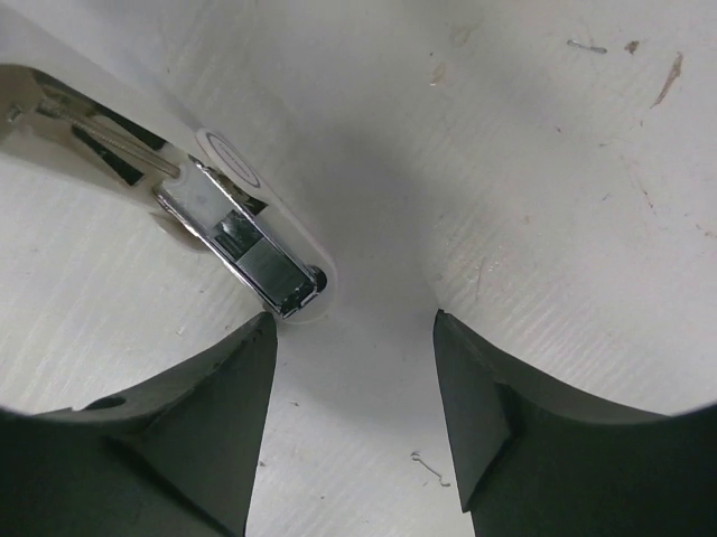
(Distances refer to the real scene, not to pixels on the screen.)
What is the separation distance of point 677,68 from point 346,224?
0.115m

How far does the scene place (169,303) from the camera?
151 mm

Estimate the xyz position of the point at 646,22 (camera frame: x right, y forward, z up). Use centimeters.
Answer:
(8.8, 13.2, 7.6)

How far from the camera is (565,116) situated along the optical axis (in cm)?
13.8

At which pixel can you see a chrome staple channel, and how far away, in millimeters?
[241,252], 131 millimeters

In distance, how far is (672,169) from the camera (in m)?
0.143

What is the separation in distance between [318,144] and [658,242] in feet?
0.394

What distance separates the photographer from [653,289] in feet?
0.500

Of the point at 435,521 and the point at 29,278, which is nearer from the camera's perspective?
the point at 29,278

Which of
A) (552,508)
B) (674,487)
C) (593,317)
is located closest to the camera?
(674,487)

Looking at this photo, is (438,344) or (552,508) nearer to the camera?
(552,508)

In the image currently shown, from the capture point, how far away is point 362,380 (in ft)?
0.521

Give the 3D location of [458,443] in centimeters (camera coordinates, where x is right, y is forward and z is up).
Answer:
(2.6, 11.5, -4.6)

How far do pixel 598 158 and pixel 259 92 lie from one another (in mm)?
111

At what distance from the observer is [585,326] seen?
155 mm

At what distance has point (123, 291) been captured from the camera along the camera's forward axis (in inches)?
5.88

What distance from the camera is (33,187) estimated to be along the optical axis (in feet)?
0.461

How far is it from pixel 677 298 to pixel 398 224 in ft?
0.339
